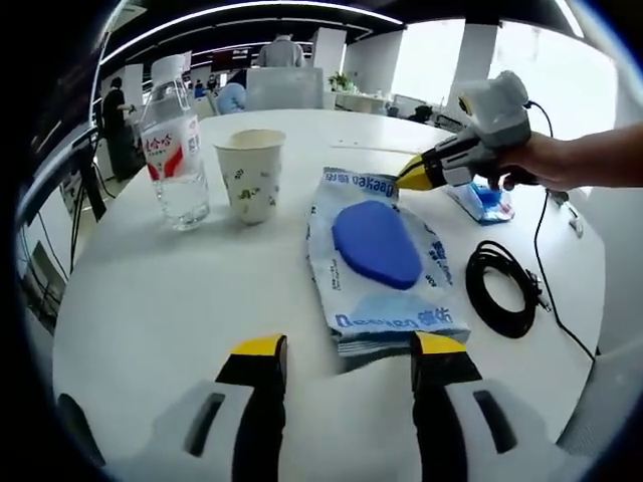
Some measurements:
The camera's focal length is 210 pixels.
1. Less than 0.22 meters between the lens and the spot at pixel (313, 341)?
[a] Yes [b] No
[a]
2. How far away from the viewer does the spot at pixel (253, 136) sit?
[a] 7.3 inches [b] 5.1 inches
[a]
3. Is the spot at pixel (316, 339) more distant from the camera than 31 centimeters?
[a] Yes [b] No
[b]
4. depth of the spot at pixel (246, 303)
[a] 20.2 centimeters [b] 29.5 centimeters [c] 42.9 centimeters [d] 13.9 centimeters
[d]
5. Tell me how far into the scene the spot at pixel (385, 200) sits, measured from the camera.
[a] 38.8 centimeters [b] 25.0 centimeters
[b]
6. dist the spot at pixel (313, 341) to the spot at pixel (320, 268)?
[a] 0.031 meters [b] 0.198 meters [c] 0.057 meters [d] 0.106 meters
[c]
